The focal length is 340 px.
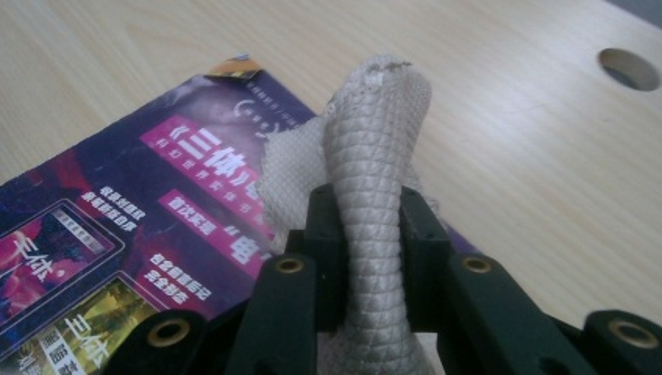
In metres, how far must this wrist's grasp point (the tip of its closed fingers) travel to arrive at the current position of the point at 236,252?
0.07

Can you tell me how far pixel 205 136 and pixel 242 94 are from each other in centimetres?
3.6

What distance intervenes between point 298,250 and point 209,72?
0.17 meters

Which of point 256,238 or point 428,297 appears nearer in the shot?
point 428,297

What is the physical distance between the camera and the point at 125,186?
0.17 m

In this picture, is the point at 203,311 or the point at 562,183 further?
the point at 562,183

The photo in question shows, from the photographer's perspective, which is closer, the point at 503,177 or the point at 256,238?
the point at 256,238

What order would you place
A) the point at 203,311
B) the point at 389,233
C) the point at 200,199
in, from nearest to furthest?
the point at 389,233 → the point at 203,311 → the point at 200,199

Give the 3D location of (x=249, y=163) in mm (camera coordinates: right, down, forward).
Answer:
(-43, -13, 180)

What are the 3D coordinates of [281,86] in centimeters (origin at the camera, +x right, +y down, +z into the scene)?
(-3.0, -6.2, 20.8)

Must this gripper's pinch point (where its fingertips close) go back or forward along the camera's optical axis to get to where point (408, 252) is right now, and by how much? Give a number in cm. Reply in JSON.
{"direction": "back", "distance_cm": 3.6}

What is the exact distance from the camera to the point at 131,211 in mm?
160

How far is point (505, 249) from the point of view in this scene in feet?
0.58

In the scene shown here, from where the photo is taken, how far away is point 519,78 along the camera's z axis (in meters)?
0.25

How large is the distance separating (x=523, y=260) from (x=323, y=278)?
144mm

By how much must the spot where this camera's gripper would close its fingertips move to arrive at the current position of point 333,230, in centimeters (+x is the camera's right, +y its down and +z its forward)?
(-0.8, 0.3, -3.4)

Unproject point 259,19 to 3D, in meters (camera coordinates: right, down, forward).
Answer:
(-0.052, -0.124, 0.250)

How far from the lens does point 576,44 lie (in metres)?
0.28

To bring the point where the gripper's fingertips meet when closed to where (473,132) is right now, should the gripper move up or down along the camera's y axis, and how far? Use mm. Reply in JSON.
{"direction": "up", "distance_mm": 42}

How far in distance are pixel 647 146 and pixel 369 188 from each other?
9.91 inches

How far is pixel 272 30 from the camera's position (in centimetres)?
24.6

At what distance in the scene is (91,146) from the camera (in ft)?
0.58

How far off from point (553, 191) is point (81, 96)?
286 mm

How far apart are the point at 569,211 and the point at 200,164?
208mm

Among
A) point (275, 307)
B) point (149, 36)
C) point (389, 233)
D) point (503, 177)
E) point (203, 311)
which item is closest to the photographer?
point (275, 307)

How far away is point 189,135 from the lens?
7.27 inches

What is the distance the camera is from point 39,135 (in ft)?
0.60
